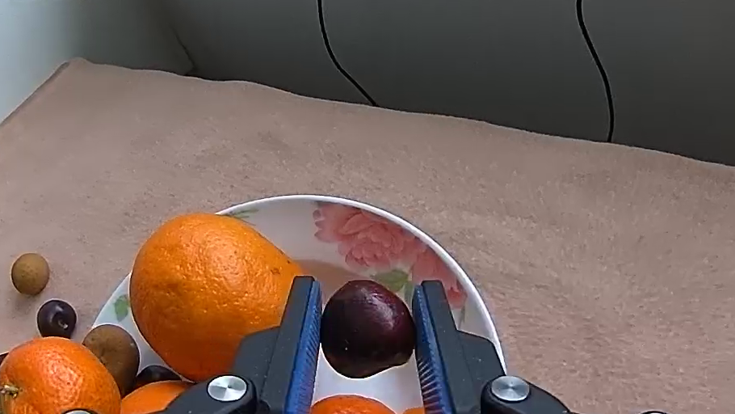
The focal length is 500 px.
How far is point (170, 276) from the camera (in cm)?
14.4
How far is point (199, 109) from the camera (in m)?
0.33
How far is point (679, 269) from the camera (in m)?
0.17
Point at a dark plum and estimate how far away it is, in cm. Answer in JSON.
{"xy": [367, 327], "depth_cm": 11.3}
